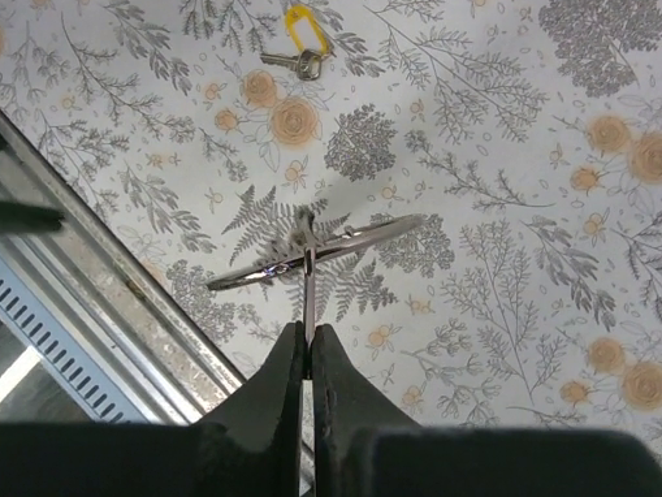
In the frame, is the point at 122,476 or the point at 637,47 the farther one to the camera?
the point at 637,47

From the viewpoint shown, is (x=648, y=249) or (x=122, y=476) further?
(x=648, y=249)

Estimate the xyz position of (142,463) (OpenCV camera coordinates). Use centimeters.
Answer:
(-1.2, 1.4, 3.2)

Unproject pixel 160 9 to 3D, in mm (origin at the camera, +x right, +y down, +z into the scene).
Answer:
(-145, -203, 432)

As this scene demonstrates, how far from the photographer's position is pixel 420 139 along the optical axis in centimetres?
42.0

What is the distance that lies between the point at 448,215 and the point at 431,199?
1.9 centimetres

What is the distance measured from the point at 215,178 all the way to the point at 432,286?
205mm

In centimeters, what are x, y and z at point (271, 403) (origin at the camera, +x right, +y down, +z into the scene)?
(-1.0, 2.6, 8.4)

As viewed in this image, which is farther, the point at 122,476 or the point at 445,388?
the point at 445,388

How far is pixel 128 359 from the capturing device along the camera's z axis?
1.464 feet

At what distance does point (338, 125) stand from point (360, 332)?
17.4 cm

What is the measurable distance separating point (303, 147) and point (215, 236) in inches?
4.20

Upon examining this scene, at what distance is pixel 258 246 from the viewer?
434 mm

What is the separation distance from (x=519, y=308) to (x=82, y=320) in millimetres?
380

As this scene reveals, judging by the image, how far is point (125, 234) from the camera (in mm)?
443

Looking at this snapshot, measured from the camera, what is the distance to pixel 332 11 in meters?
0.42

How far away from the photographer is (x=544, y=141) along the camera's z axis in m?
0.41

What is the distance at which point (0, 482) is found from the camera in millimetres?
31

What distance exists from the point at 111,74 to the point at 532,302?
406mm

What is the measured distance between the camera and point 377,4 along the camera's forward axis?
41.9cm

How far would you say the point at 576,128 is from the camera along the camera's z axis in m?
0.41
